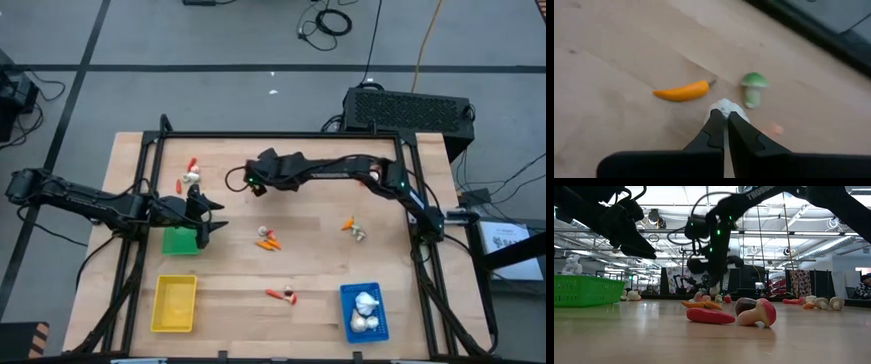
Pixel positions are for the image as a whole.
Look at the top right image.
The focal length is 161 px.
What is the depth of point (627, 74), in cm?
15.8
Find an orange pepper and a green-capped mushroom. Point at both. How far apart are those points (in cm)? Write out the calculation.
Orange pepper: at (681, 92), depth ~ 15.3 cm
Green-capped mushroom: at (753, 89), depth ~ 16.3 cm
Difference across the image ~ 7.0 cm
Depth difference = 16.3 - 15.3 = 1.0 cm
Total distance = sqrt(difference across the image**2 + depth difference**2) = sqrt(7.0**2 + 1.0**2) = 7.1 cm
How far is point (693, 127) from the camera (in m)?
0.16
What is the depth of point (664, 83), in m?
0.16
